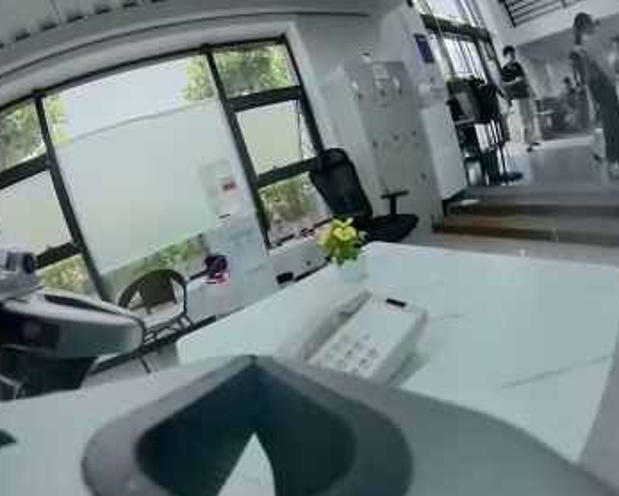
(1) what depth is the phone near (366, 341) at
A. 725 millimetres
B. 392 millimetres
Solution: B. 392 millimetres
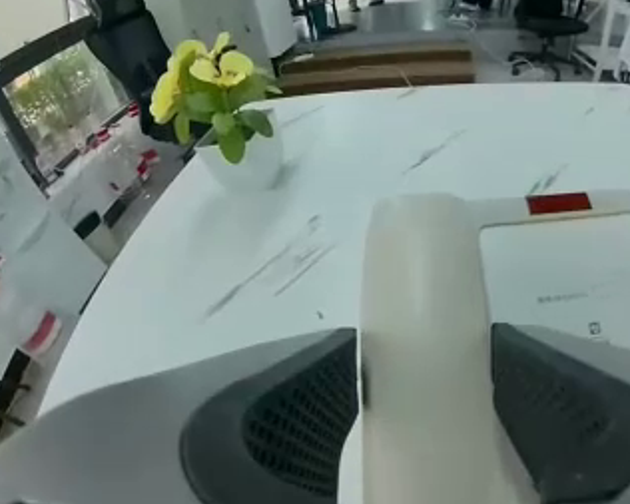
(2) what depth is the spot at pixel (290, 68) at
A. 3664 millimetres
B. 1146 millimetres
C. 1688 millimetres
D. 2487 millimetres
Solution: D. 2487 millimetres
